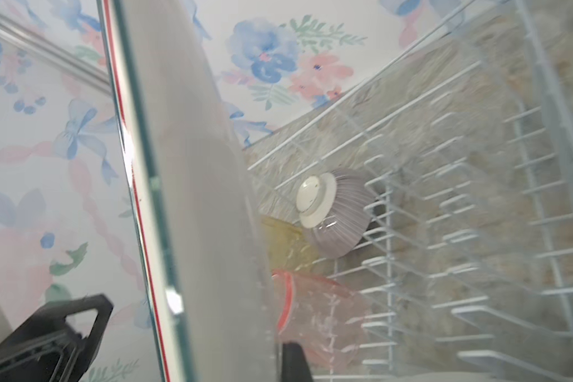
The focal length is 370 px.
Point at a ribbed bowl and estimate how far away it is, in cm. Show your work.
Pixel: (334, 236)
Endpoints: (323, 255), (361, 174)
Size in the image = √((361 - 323)² + (255 - 174)²) = 89 px
Actual size ≈ 10.2 cm
Depth = focal length · actual size / size in the image = 370 · 10.2 / 89 = 42.4 cm
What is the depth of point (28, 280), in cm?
76.1
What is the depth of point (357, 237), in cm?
42.8
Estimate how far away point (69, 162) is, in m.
0.857
